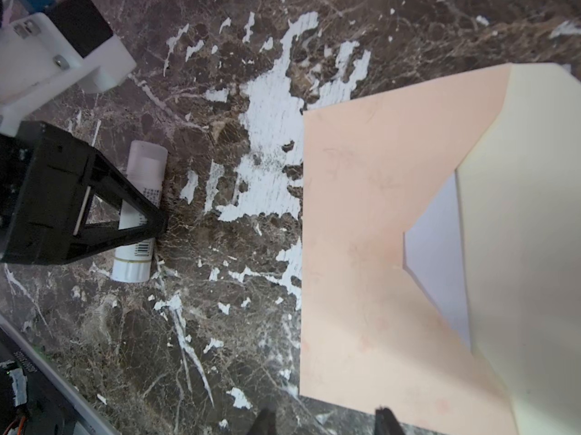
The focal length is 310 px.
**Question:** keeping the gripper still, which horizontal direction in the frame should the envelope go to line up with it?
**Answer:** Left.

**Question:** Based on this photo, does the end effector appear right of the letter? Answer yes or no.
**Answer:** No.

